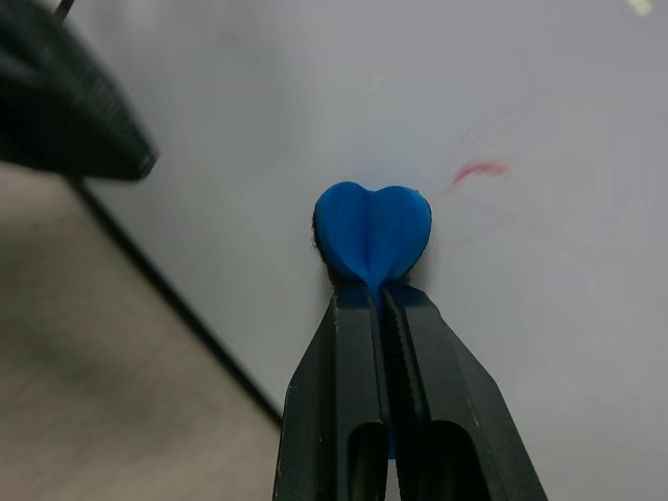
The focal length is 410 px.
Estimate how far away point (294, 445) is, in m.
0.059
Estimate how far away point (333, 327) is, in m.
0.076
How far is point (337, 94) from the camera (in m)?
0.116
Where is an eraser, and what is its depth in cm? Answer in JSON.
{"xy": [373, 233], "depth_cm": 10.1}
